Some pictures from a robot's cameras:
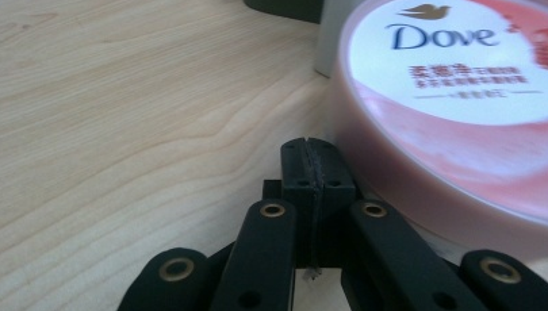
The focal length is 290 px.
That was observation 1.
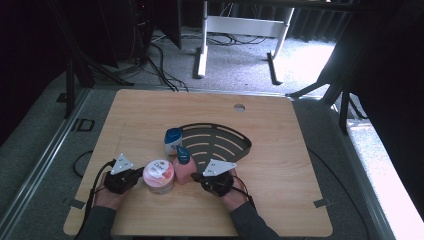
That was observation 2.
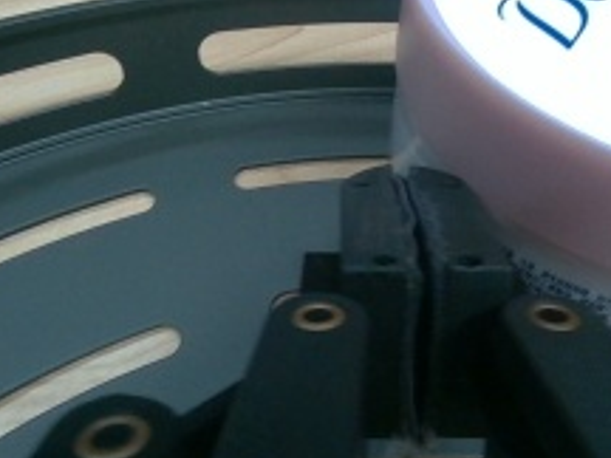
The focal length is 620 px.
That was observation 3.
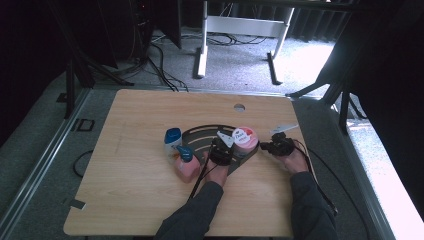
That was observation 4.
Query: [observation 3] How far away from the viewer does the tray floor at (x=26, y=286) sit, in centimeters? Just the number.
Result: 14.6
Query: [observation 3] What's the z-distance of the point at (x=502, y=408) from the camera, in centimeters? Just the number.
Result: 7.1
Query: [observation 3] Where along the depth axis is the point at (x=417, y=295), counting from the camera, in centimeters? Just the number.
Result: 7.9
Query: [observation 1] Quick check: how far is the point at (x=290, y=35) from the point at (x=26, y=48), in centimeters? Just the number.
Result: 17.4
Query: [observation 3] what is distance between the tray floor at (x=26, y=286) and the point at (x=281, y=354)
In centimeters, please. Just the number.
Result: 10.0
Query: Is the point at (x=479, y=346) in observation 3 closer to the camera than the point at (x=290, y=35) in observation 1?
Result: yes
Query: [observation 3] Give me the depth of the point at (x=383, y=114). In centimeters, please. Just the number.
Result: 17.5
